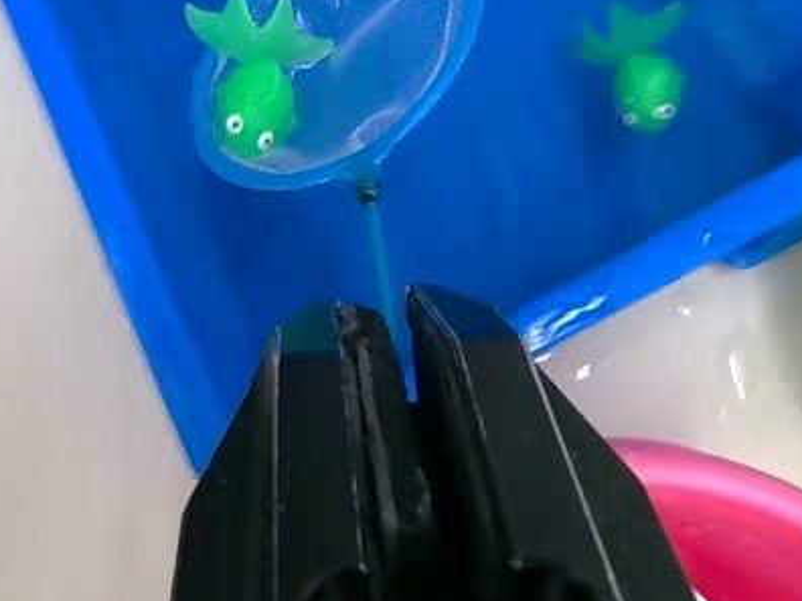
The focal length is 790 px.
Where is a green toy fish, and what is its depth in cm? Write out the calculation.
Position in the image: (254, 98)
Opposite edges: (229, 74), (331, 43)
Size in pixels = √((331 - 229)² + (74 - 43)²) = 107 px
Actual size ≈ 2.6 cm
Depth = focal length · actual size / size in pixels = 790 · 2.6 / 107 = 19.2 cm
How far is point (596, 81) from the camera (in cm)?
22.5
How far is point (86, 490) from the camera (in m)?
0.238
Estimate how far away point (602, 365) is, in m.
0.218
